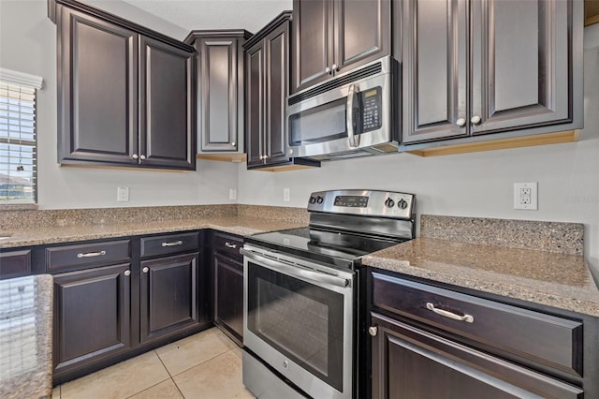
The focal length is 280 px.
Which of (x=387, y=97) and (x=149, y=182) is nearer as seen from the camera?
(x=387, y=97)

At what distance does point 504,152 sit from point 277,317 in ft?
4.63

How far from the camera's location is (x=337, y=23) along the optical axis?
1.58m

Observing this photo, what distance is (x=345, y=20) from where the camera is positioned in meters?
1.55

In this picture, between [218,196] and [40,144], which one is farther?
[218,196]

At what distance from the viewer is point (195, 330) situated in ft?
7.32

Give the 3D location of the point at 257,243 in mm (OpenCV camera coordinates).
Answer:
(-240, 256, 1589)

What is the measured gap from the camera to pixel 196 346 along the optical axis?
2105 millimetres

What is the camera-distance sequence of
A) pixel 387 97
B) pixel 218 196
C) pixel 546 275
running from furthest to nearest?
pixel 218 196 → pixel 387 97 → pixel 546 275

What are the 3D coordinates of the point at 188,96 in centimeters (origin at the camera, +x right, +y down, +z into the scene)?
(-93, -86, 232)

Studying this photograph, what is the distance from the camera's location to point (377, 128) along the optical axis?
1.38m

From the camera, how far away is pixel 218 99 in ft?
7.79

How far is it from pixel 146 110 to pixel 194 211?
3.29 feet

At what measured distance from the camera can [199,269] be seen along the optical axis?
220 cm

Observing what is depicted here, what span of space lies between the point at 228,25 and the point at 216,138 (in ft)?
3.66

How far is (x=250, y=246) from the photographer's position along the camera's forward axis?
5.37 feet

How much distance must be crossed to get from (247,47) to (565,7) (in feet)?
6.56

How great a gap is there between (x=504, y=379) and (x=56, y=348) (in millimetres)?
2213

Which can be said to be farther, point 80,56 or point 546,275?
point 80,56

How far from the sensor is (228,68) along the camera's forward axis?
2365mm

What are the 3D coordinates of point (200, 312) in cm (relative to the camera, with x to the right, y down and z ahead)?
(-79, 91, 222)

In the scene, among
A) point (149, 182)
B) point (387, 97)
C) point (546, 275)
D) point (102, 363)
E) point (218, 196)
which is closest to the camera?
point (546, 275)

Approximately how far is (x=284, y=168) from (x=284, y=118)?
1.55 feet
